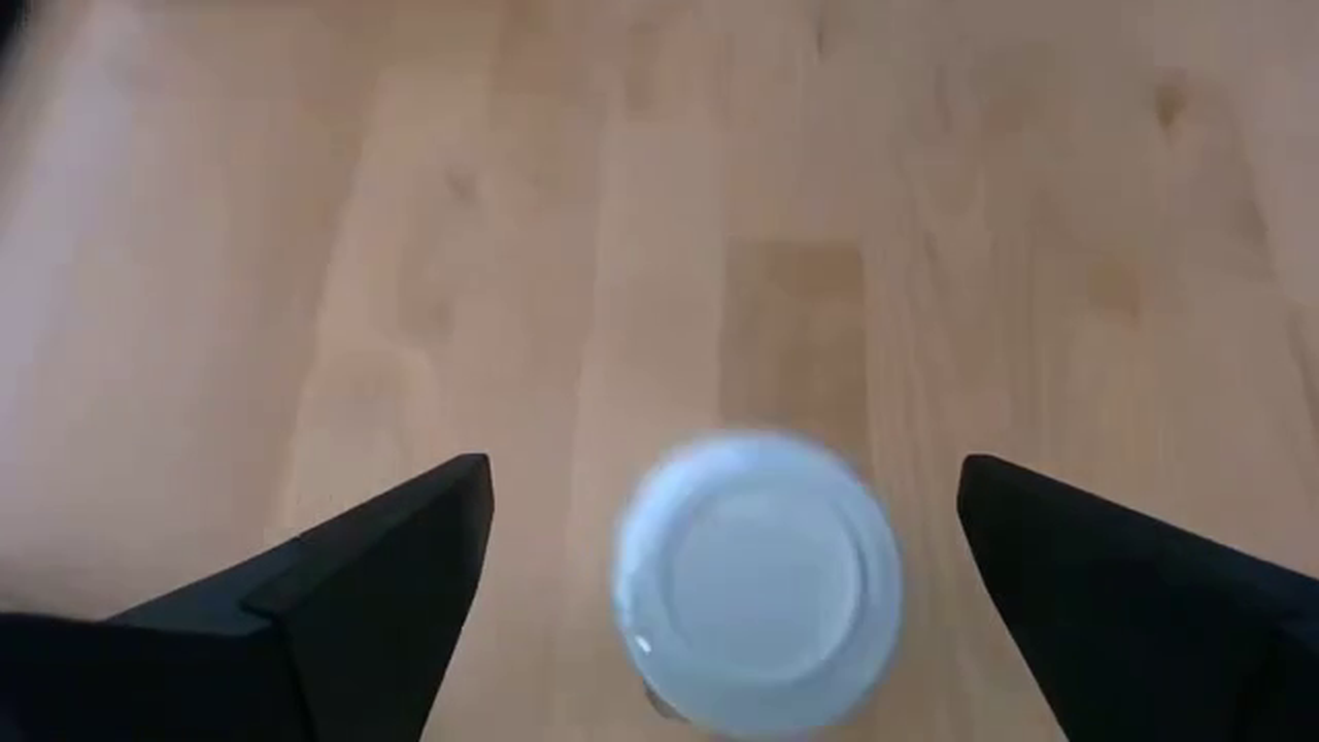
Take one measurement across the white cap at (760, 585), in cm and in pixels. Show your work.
Actual span ≈ 4.2 cm
Opposite edges: (613, 585), (899, 585)
Span in pixels = 899 - 613 = 286 px
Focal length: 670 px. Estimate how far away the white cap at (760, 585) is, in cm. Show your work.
Depth = focal length × actual span / span in pixels = 670 × 4.2 / 286 = 9.8 cm
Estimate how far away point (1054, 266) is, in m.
0.230
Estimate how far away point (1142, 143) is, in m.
0.245
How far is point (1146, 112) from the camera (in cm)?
24.9
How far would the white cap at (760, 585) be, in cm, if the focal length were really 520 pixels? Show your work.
Depth = focal length × actual span / span in pixels = 520 × 4.2 / 286 = 7.6 cm
